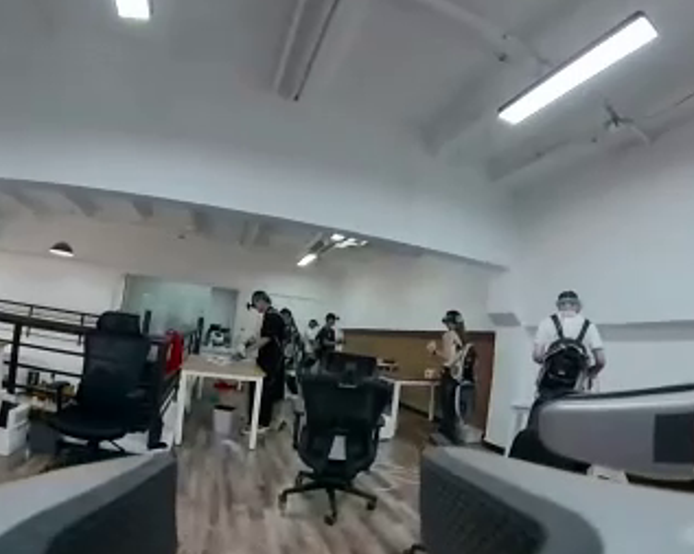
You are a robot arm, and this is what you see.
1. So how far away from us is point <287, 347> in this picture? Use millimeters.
Roughly 3758 millimeters
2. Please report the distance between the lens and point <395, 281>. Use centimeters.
Roughly 618.6 centimeters
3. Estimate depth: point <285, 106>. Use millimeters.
Roughly 3142 millimeters
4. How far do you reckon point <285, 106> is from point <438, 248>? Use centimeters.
Roughly 219.7 centimeters
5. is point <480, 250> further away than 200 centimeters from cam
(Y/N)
Y
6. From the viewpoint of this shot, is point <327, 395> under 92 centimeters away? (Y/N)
N
